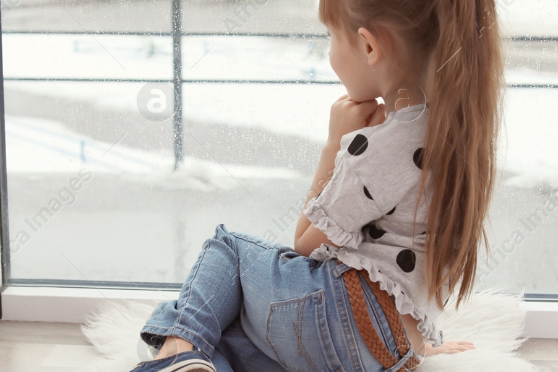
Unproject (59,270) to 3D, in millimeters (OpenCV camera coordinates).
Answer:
(-490, 188, 1683)

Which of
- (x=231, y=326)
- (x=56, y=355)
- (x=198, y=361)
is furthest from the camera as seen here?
(x=56, y=355)

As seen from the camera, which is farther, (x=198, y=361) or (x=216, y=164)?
(x=216, y=164)

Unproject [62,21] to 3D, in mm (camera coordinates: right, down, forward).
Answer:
(-449, -341, 1591)

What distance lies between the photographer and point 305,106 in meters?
1.60

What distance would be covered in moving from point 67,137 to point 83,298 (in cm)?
35

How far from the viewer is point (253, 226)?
166cm

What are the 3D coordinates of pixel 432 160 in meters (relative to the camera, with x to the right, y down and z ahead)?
(0.20, -0.03, 1.01)

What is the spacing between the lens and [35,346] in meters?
1.49

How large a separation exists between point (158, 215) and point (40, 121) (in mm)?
321

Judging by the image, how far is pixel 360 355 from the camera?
1056 millimetres

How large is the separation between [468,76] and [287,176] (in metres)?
0.67

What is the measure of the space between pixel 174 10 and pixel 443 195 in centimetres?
80

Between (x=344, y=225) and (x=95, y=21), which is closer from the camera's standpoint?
(x=344, y=225)

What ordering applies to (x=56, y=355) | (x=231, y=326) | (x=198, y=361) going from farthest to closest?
(x=56, y=355) → (x=231, y=326) → (x=198, y=361)

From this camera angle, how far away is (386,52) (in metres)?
1.06

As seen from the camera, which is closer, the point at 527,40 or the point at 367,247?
the point at 367,247

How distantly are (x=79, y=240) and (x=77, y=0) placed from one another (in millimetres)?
510

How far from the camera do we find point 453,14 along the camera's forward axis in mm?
993

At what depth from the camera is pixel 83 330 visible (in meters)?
1.48

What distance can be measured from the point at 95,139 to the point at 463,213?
35.0 inches

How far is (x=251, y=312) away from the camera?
1110mm

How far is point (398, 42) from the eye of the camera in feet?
3.44
